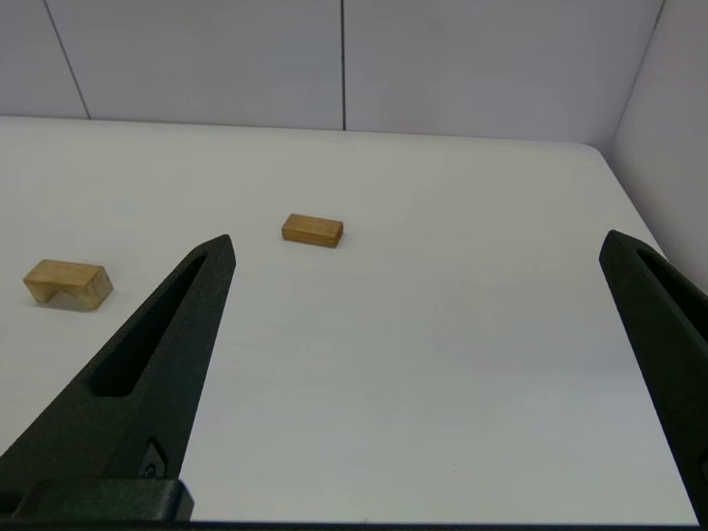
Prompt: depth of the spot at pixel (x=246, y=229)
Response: It's 51.1 cm away.

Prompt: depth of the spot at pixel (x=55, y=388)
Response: It's 36.0 cm away.

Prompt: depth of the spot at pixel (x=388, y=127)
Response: It's 67.4 cm away.

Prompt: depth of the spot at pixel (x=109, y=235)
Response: It's 50.7 cm away.

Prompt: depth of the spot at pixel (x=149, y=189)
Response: It's 57.7 cm away.

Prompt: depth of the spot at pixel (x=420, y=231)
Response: It's 50.6 cm away.

